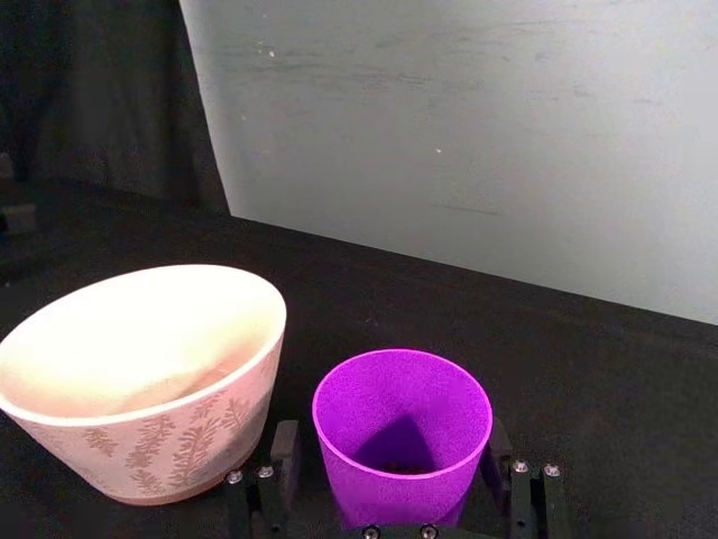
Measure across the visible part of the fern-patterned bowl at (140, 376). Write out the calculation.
Actual span ≈ 13.0 cm
Edges: (143, 271), (143, 504)
Span in the image = 504 - 271 = 233 px
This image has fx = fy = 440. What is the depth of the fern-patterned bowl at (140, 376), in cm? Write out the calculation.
Distance from the camera = focal length · actual span / span in the image = 440 · 13.0 / 233 = 24.5 cm
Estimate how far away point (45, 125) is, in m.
0.745
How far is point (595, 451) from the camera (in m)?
0.244
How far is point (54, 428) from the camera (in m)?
0.160
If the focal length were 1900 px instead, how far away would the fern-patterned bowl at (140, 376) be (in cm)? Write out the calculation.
Distance from the camera = focal length · actual span / span in the image = 1900 · 13.0 / 233 = 106.0 cm
